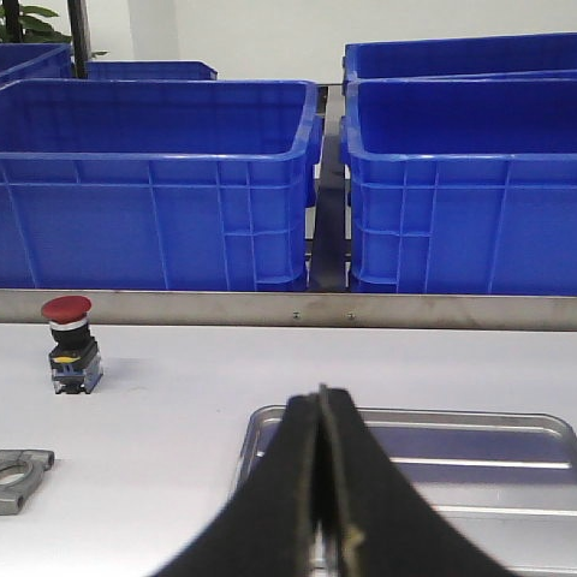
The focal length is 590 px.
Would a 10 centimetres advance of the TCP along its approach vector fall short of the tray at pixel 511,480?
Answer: yes
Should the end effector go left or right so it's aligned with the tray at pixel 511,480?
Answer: Right for the tray at pixel 511,480.
